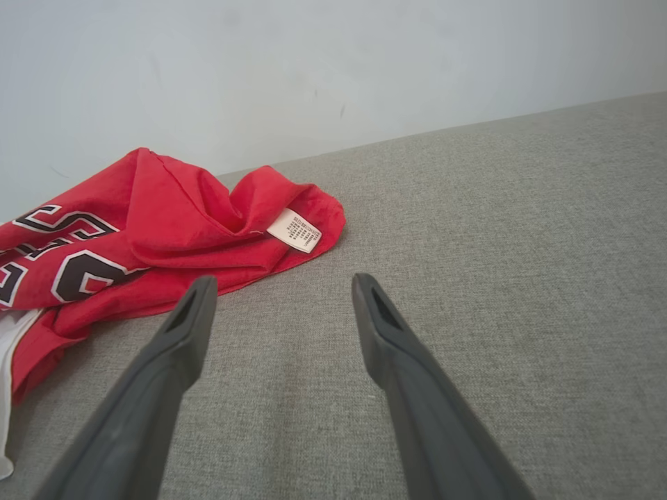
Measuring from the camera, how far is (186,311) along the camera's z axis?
0.09 m

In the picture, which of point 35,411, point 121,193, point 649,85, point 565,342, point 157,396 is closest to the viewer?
point 157,396

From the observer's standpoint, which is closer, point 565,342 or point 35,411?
point 565,342

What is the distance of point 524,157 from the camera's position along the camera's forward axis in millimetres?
266

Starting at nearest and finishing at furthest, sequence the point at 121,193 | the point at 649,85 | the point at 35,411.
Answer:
the point at 35,411, the point at 121,193, the point at 649,85

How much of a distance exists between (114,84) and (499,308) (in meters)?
0.60

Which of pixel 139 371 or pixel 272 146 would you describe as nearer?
pixel 139 371

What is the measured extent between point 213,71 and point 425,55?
0.29m

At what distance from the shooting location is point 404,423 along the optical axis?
0.229ft

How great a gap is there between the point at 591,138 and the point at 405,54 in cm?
27.2

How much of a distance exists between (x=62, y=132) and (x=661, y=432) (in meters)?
0.77

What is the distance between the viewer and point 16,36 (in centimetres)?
47.5

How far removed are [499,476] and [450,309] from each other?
118 millimetres

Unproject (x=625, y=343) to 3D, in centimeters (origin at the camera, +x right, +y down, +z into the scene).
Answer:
(11.5, 3.7, 14.0)

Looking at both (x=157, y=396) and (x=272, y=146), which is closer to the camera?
(x=157, y=396)

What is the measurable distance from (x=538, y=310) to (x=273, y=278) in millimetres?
138

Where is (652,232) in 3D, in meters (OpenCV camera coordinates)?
(0.160, -0.009, 0.183)

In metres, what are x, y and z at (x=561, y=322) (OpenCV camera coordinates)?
(0.097, 0.031, 0.152)

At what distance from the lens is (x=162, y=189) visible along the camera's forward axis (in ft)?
0.68

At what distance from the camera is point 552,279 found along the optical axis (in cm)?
17.0

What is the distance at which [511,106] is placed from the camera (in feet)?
1.60

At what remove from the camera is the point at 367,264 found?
0.660 feet

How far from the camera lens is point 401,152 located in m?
0.33
